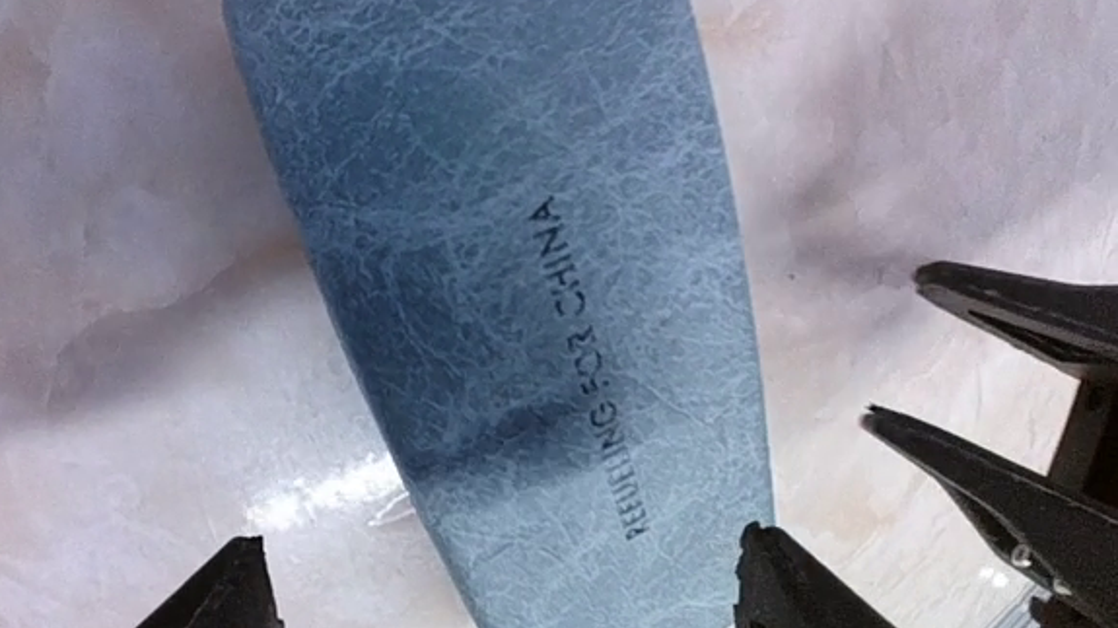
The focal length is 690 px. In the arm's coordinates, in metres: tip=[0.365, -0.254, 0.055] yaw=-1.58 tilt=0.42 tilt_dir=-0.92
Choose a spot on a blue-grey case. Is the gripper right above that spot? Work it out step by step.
Blue-grey case: at (471, 57)
Spot straight below the gripper: (482, 532)
Gap right in the picture ~ 0.000 m
Gap up in the picture ~ 0.073 m
Picture right, in the arm's axes = (cos(yaw), sin(yaw)) = (cos(-1.58), sin(-1.58)) = (-0.009, -1.000)
Picture up, in the arm's axes = (-sin(yaw), cos(yaw)) = (1.000, -0.009)
Move = gap right * picture right + gap up * picture up = 0.000 * (-0.009, -1.000) + 0.073 * (1.000, -0.009) = (0.073, -0.001) m
Goal = tip + move = (0.365, -0.254) + (0.073, -0.001) = (0.438, -0.255) m
Distance to move = sqrt(0.073**2 + (-0.001)**2) = 0.073 m
Lined up (within 0.02 m)? 0.073 >= 0.02, so no
